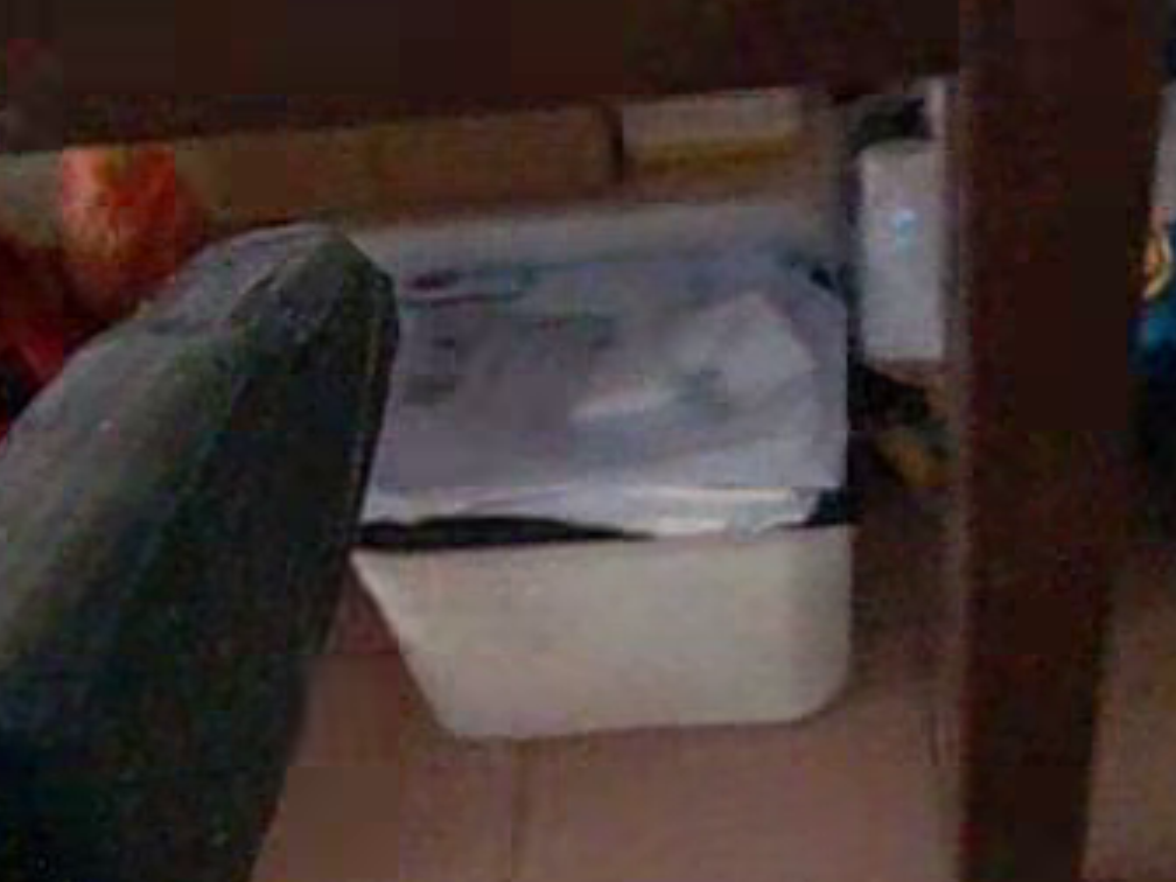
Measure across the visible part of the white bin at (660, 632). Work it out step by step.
Actual size ≈ 29.8 cm
Edges: (401, 646), (849, 622)
Size in pixels = √((849 - 401)² + (646 - 622)²) = 449 px
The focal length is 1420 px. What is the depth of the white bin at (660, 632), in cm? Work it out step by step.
Depth = focal length × actual size / size in pixels = 1420 × 29.8 / 449 = 94.2 cm
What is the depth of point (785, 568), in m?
0.88
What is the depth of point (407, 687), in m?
1.05
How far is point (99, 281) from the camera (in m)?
0.96
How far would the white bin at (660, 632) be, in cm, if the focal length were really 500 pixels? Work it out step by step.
Depth = focal length × actual size / size in pixels = 500 × 29.8 / 449 = 33.2 cm
